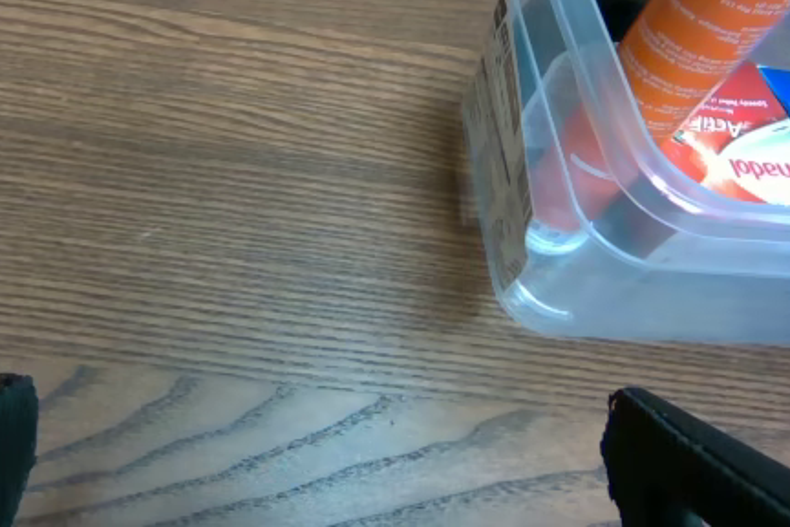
How much further along its pointing direction must the tool tip go to reach the level of the container near (x=701, y=268) in mm? 75
Is the container near (x=701, y=268) left or right of the robot hand? right
